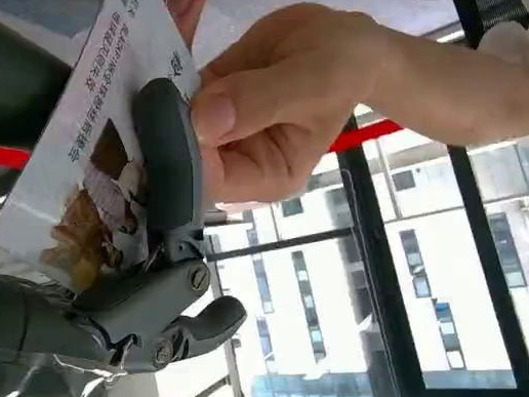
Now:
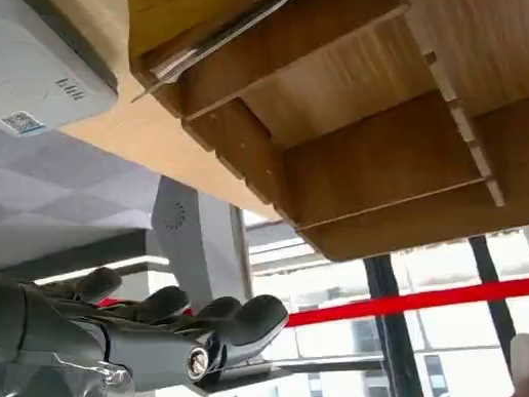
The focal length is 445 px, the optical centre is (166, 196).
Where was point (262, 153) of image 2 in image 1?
out of view
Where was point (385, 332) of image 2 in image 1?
[354, 196]
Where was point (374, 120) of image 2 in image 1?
out of view
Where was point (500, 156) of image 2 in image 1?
out of view
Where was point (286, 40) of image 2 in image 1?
out of view
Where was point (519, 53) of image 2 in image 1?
out of view
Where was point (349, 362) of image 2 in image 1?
[323, 237]
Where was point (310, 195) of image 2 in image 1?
out of view
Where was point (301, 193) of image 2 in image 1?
out of view
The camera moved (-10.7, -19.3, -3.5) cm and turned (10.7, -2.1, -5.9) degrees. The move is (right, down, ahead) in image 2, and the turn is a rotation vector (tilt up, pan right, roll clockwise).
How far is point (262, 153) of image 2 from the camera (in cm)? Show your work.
Same point in image 1: out of view, so can't triangulate
Estimated depth ≈ 26.1 cm
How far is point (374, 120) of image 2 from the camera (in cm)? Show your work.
Same point in image 1: out of view, so can't triangulate
Estimated depth ≈ 24.4 cm
